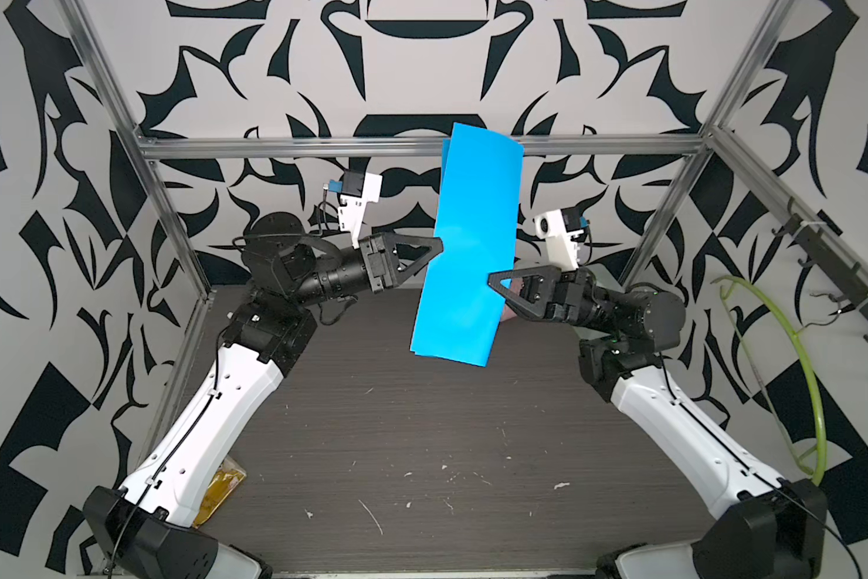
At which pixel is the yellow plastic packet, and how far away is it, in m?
(226, 479), 0.878 m
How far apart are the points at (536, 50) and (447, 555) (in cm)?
93.7
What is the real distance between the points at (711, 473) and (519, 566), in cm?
45.1
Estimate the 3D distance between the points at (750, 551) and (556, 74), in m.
0.82
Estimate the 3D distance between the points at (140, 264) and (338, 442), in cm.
58.6
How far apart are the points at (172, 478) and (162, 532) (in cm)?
4.7
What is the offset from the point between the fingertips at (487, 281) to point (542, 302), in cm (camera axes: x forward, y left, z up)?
-0.8, -6.5, -2.7
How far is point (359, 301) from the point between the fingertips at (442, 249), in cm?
12.4
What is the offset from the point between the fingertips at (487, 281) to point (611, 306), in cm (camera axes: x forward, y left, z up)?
1.0, -15.7, -3.0
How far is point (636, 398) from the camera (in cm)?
53.9
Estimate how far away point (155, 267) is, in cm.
103.5
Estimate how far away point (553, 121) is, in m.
0.92
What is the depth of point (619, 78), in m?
0.85
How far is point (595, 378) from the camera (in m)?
0.58
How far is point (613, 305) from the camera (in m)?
0.56
